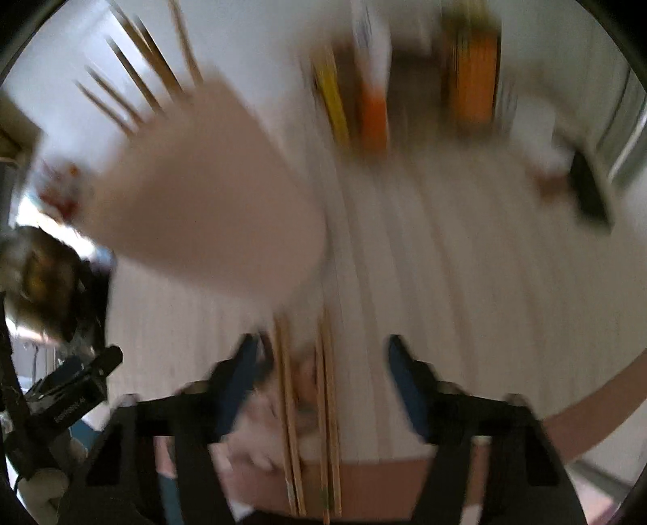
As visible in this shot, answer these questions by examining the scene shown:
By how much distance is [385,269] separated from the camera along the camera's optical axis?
25.0 cm

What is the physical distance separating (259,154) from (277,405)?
0.241m

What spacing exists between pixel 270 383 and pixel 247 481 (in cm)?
14.5

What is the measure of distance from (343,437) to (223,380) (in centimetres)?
19.1

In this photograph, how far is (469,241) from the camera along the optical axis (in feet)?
0.746

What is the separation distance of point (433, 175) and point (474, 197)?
0.186 ft

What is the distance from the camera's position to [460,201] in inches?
9.52

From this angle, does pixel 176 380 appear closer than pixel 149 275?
Yes

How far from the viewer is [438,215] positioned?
0.247m

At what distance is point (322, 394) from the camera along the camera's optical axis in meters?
0.232

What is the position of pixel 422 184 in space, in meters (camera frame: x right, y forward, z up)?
(0.119, 0.263, 0.107)

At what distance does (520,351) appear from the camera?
178mm

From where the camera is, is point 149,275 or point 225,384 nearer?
point 225,384

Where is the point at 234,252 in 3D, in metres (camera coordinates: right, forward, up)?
(-0.062, 0.167, 0.016)

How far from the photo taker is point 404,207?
263 mm

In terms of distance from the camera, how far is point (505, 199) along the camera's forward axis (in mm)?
223

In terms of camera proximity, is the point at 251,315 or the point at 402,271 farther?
the point at 251,315

